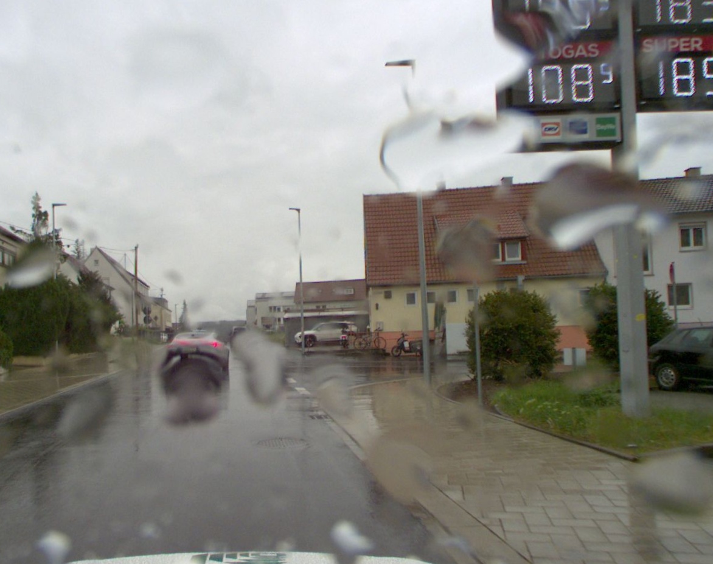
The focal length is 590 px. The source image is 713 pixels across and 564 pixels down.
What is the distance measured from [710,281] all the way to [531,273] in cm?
818

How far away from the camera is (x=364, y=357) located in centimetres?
3207

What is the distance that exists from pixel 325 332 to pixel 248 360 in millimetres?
15890

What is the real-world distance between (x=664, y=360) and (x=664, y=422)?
739cm

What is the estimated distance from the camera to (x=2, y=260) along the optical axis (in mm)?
28689

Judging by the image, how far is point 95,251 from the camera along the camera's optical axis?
7231cm

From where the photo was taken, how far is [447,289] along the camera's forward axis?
33.6m

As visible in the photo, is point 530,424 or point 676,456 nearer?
point 676,456

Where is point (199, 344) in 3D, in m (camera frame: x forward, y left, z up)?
(19.66, 5.50, -2.13)

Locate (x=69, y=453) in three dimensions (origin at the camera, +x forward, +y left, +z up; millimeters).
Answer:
(6613, 3561, -2090)

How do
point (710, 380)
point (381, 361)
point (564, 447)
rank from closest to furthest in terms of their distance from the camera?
point (564, 447), point (710, 380), point (381, 361)

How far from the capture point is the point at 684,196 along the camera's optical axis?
116 feet

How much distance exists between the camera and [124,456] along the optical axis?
6602 millimetres

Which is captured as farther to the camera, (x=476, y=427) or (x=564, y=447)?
(x=476, y=427)

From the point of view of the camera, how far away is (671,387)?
47.2ft

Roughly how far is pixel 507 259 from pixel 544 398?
2487 cm

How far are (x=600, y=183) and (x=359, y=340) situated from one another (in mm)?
16535

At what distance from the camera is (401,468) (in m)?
6.43

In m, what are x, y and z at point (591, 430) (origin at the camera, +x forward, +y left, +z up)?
(7.62, -2.65, -1.76)

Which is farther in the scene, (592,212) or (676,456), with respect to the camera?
(592,212)

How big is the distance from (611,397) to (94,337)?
101 feet

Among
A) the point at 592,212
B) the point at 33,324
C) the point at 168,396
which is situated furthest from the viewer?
the point at 592,212

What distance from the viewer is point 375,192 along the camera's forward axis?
36.8ft
